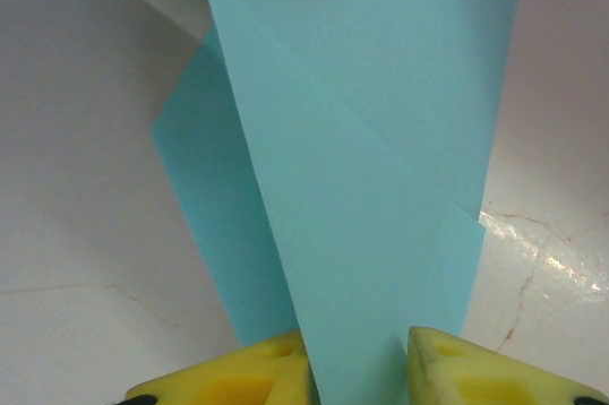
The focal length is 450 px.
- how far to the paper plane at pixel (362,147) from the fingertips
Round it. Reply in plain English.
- 2 inches from the fingertips.
